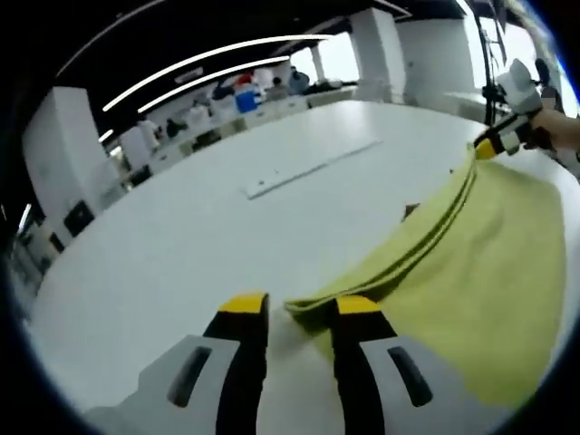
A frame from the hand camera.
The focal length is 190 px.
Prompt: Estimate how far from the lens the long white strip at (313, 167) is. Give it in centimetres. Use a full sentence.
Response: The scene depth at the long white strip at (313, 167) is 29.0 cm.

Prompt: Not the pixel distance, the real one: how far is the spot at (189, 75) from the long white strip at (313, 167) (centimetres)? Use a full sentence.
Response: Going straight from the spot at (189, 75) to the long white strip at (313, 167) covers 652.7 cm.

Prompt: How far from the white table at (181, 244) is the spot at (300, 143) (centimetres)? Use a full sentence.
Response: Measured point to point, the spot at (300, 143) and the white table at (181, 244) are 31.5 cm apart.

Prompt: I'd like to know the distance between the spot at (299, 102) and the spot at (231, 288). Give it in centimetres. Use a full sentence.
Response: Measured in 3D, the distance from the spot at (299, 102) to the spot at (231, 288) is 238.2 cm.

Prompt: Of the spot at (299, 102) and the white table at (181, 244), which sits deeper in the scene? Use a full sentence.
Response: Between the spot at (299, 102) and the white table at (181, 244), the one lying at greater depth is the spot at (299, 102).

Prompt: Please determine whether the spot at (274, 360) is closer to the camera than the spot at (300, 143). Return a boolean.
Response: True

Prompt: what depth is the spot at (304, 295) at
Give it in centimetres. Use a full sentence.
Response: Along the camera's viewing axis, the spot at (304, 295) is 12.8 cm out.

Prompt: Is the spot at (189, 75) in front of the spot at (231, 288), as seen from the camera? Return a boolean.
Response: False

